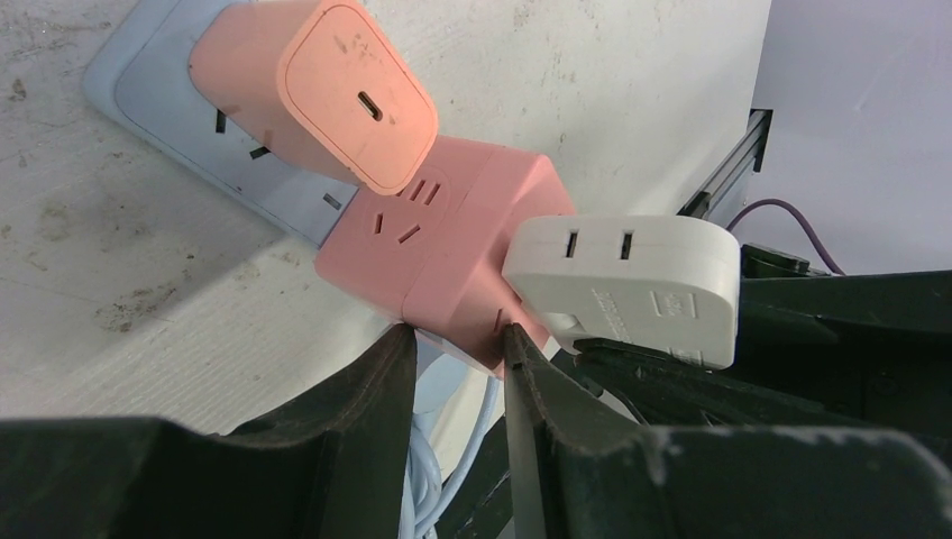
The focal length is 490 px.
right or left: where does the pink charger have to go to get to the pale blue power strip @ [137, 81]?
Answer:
left
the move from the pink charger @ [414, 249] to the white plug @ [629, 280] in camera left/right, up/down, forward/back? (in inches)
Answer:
2.1 inches right, 0.3 inches down, 1.1 inches back
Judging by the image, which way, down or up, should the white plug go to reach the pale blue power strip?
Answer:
up
